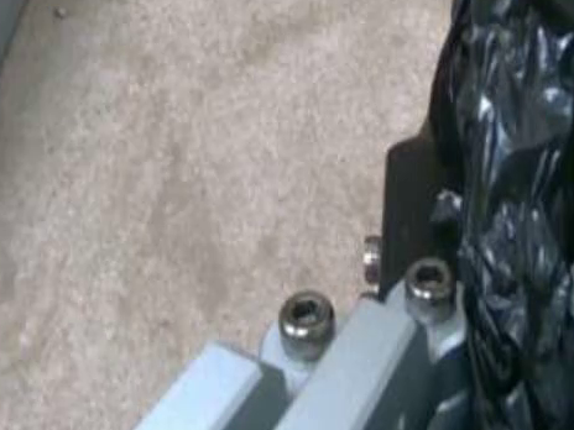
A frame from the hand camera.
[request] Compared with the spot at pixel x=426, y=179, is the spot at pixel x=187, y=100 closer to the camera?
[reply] nope
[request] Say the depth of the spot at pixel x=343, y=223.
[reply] 0.412 m
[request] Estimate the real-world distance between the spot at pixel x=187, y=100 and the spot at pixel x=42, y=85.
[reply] 0.133 m
